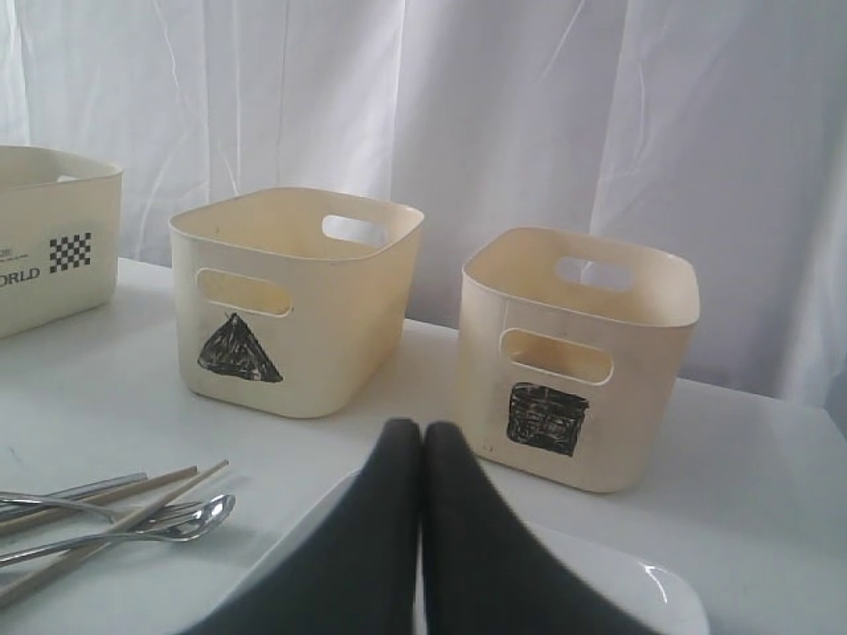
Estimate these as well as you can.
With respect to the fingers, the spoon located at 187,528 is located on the left.
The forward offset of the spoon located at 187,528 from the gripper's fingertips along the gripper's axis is 238 millimetres.
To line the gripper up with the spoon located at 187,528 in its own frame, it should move 145 millimetres left and 217 millimetres down.
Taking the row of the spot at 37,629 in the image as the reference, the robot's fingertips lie above it.
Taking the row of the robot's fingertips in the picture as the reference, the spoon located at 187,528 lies below it.
